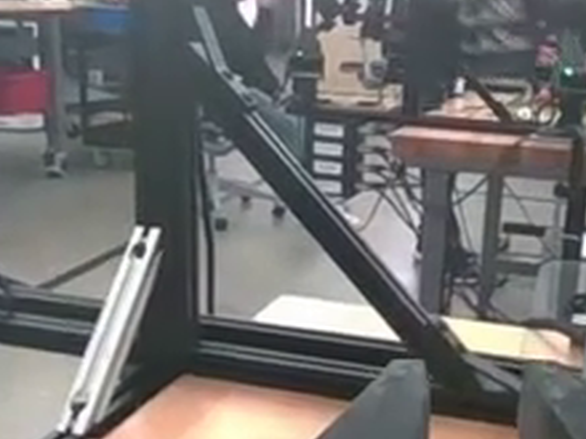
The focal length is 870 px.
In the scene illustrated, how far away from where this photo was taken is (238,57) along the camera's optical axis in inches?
24.18

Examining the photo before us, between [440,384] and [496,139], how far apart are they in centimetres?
123.8

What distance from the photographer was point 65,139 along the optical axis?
14.351 feet

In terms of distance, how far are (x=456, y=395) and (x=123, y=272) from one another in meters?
0.24

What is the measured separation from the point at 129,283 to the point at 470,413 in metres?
0.25

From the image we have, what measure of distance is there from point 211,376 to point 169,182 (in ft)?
0.47

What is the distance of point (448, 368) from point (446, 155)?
1194mm

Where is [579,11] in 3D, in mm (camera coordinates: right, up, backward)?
(82, 60, -244)

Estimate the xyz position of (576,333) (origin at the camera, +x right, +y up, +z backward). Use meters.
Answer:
(0.234, -0.094, -0.692)

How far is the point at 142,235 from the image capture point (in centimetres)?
62.7

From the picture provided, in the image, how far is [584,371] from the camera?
579 millimetres

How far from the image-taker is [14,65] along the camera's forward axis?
4.23 meters

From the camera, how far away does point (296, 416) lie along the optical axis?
58.0 cm

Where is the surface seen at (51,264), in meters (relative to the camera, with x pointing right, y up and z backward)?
(-0.871, -0.170, -3.339)

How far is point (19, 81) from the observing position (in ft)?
14.00

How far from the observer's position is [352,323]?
716 millimetres

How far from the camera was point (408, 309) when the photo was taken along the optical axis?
0.57 metres

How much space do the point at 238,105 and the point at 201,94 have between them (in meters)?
0.03
